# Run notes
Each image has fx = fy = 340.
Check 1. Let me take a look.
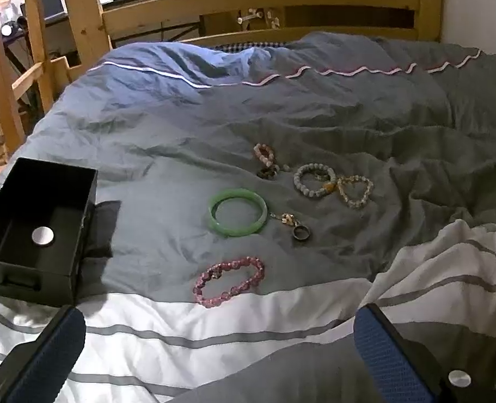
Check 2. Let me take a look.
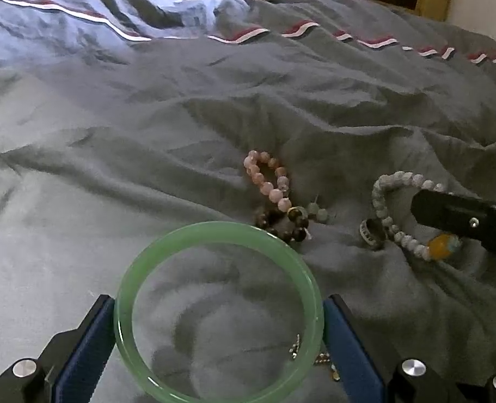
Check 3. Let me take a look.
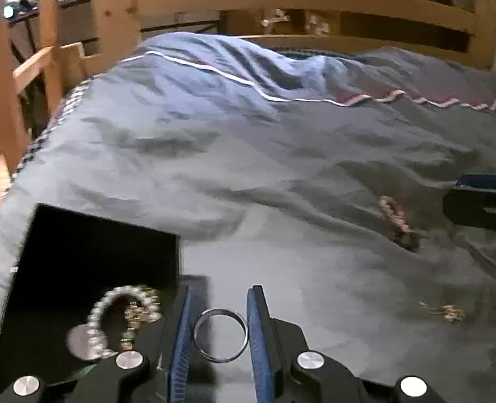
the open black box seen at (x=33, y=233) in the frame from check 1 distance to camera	367 millimetres
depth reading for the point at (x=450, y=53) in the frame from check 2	442 millimetres
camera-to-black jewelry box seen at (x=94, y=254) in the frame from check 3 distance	248 millimetres
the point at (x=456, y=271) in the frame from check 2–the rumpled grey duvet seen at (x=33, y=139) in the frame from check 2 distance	278 millimetres
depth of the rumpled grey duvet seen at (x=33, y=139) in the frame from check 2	182 millimetres
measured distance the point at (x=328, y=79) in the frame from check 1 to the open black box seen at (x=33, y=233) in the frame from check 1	581 millimetres
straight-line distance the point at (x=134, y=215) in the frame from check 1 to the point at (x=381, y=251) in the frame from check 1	307 millimetres
